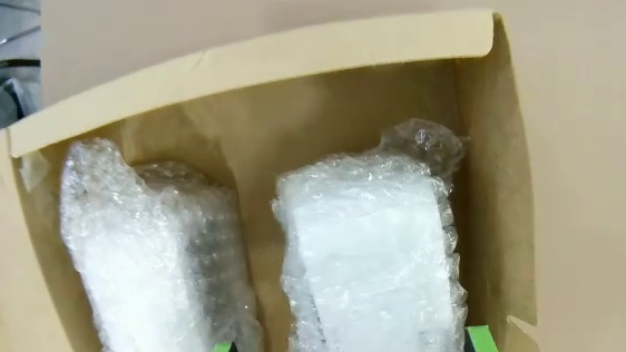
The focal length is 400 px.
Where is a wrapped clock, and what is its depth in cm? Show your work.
Pixel: (373, 338)
Edge pixels: (293, 313), (465, 302)
Apparent size = √((465 - 293)² + (313 - 302)²) = 172 px
Physical size ≈ 6.3 cm
Depth = focal length × physical size / apparent size = 400 × 6.3 / 172 = 14.7 cm
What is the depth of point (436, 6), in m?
0.172
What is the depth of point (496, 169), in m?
0.134
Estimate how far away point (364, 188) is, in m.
0.130
